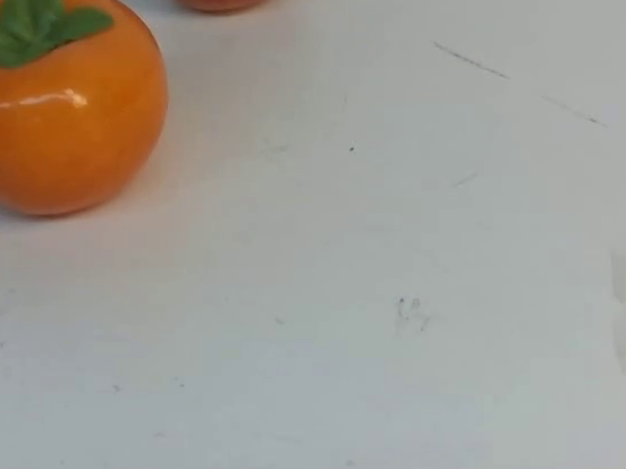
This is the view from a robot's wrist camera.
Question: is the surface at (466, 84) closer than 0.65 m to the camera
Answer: yes

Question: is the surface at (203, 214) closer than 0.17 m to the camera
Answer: no

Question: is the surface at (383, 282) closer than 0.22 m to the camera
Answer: no

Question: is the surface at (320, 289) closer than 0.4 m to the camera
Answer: yes

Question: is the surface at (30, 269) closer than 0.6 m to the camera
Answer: yes

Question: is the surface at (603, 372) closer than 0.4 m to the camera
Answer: yes

